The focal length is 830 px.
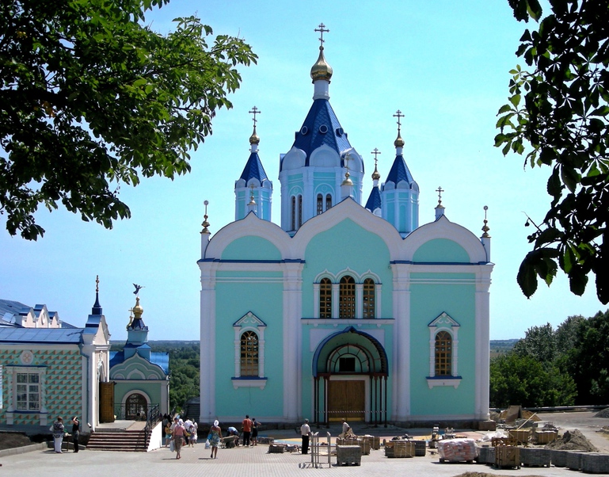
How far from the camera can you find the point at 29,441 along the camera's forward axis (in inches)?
866

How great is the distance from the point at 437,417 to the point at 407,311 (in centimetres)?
353

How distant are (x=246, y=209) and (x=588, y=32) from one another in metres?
27.4

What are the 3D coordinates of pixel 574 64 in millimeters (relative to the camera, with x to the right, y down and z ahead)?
(1783, -1148, 5501)

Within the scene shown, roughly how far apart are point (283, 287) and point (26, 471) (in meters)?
11.3

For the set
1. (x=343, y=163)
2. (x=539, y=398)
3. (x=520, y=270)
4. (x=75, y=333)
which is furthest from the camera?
(x=539, y=398)

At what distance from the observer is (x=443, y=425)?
26.8 metres

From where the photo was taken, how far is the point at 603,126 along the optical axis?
18.1 ft

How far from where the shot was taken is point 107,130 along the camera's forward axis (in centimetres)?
811

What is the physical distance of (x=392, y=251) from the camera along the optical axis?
27.4 m

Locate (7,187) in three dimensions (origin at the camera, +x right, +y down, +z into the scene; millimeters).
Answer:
(-3159, -543, 8799)

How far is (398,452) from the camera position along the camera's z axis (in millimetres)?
20144

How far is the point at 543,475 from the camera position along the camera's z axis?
1651 cm

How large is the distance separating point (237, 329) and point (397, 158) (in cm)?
1107

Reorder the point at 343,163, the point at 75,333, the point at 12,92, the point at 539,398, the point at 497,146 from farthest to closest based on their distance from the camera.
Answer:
the point at 539,398 → the point at 343,163 → the point at 75,333 → the point at 12,92 → the point at 497,146

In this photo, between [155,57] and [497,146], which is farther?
[155,57]

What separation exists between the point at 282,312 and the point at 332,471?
9681 millimetres

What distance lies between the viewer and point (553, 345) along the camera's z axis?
55632 mm

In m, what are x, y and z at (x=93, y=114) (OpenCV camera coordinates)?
(-2.02, -1.18, 7.90)

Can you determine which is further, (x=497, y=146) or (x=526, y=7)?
(x=497, y=146)

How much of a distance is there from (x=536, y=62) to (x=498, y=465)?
13.8 metres

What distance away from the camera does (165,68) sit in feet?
29.7

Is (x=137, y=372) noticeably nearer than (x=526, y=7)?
No
